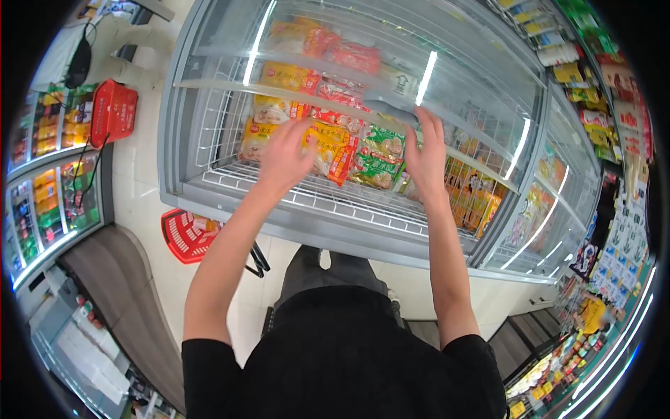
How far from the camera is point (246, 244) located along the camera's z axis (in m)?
0.312

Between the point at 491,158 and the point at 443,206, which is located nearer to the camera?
the point at 443,206

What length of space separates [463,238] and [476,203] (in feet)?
0.734

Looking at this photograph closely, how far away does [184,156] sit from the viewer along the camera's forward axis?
0.458 meters

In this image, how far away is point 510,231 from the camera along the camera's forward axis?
29.71 inches

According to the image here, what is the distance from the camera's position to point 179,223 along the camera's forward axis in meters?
1.059

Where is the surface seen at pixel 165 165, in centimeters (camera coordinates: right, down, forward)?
(-44.5, -12.7, 42.7)

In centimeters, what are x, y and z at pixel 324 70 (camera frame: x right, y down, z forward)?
(-3.7, -56.3, 70.9)

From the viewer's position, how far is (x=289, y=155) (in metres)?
0.313

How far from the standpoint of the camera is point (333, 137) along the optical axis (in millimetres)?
848

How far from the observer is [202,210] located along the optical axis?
0.485 metres

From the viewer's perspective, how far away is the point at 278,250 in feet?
4.604

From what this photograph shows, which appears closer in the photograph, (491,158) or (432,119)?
(432,119)

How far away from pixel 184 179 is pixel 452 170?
3.825 feet

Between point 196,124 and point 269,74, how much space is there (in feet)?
1.333

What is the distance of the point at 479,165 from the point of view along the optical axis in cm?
44.2

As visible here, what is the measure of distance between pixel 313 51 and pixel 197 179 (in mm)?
624

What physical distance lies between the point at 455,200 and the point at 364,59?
0.763 meters

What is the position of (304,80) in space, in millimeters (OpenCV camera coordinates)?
(-116, -518, 715)

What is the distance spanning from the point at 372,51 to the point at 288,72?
1.218 ft
